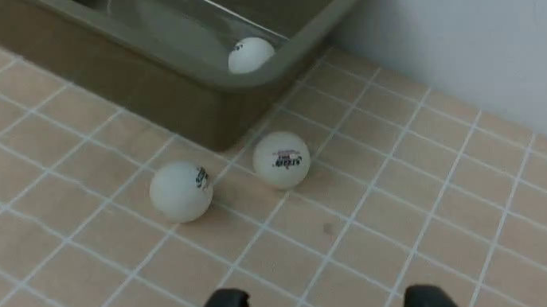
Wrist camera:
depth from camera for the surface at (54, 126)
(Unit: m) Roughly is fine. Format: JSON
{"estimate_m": 0.52}
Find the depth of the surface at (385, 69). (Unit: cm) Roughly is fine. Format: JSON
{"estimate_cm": 64}
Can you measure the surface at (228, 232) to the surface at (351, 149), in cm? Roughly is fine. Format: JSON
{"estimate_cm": 13}
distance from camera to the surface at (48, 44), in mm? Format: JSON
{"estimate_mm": 538}
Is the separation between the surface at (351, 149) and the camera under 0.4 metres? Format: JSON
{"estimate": false}
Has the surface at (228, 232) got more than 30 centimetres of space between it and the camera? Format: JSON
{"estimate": true}
